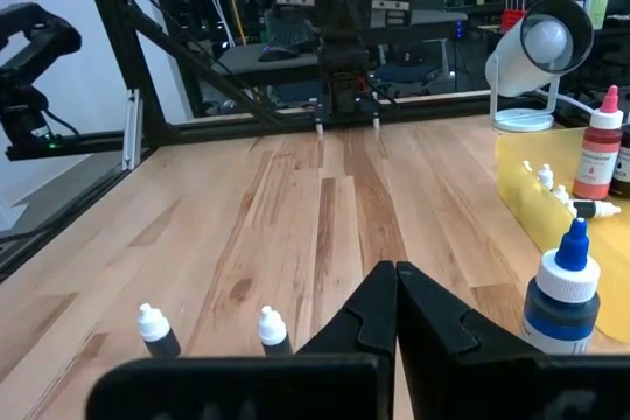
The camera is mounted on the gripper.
<question>If the goal is to get the red-bodied bottle located at (603, 133) nearer the photo's vertical midline, should I tap its right or left side?</question>
<answer>right</answer>
<question>Someone who gets it right says the red-bodied bottle located at (603, 133) is on which side of the gripper in the camera view, right or left?</question>
<answer>right</answer>
